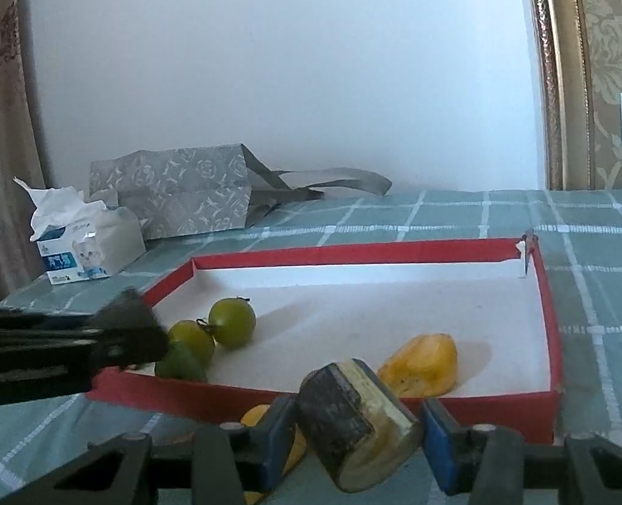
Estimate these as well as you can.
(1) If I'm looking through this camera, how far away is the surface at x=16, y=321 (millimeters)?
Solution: 201 mm.
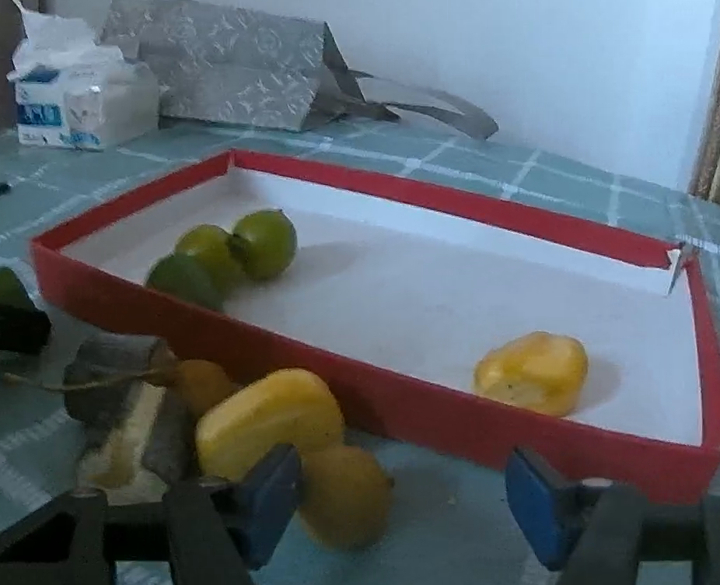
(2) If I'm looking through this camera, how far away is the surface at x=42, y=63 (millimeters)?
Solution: 499 mm.
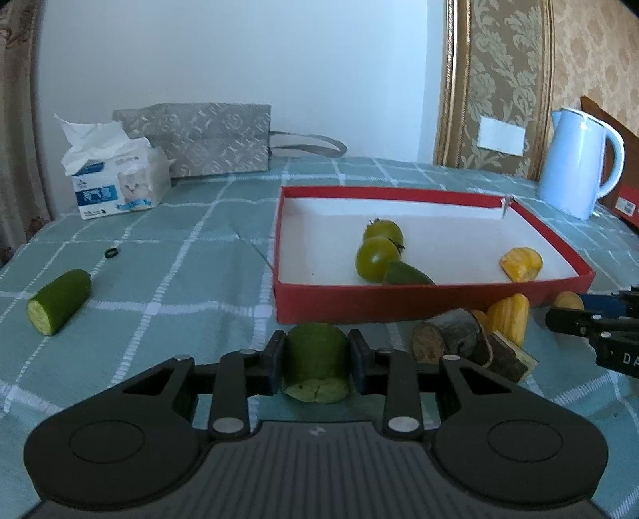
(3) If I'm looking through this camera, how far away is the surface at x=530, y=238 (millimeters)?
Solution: 318 mm.
